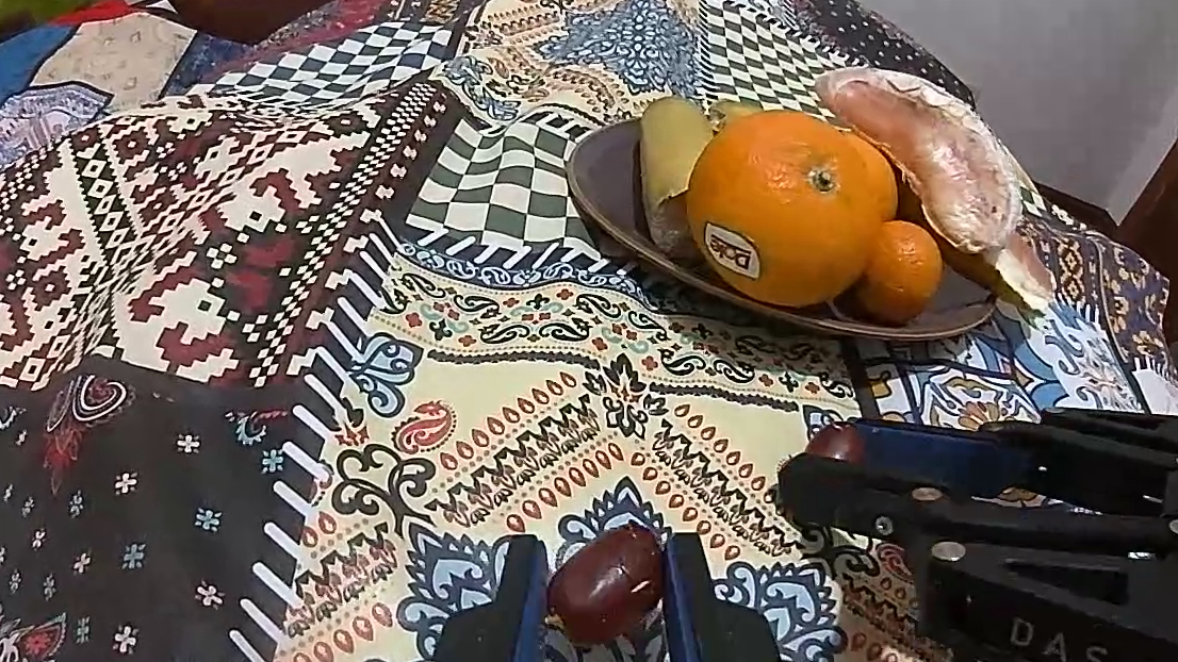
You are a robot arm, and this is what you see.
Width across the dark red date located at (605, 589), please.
Around 2.3 centimetres, I'd say.
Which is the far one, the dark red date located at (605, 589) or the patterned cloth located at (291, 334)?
the patterned cloth
